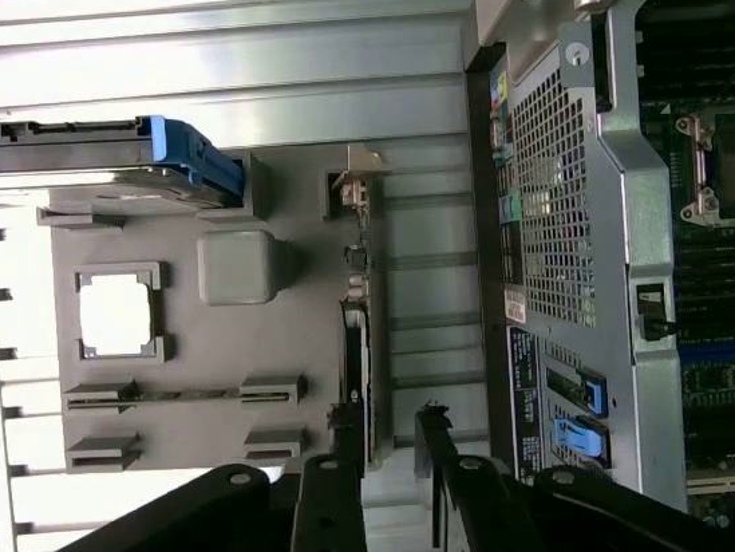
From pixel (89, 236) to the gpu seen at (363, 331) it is 20.2 cm.
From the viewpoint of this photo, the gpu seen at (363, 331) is 27.0 cm away.
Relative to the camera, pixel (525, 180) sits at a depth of 28.2 cm.
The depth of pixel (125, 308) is 32.8 cm.
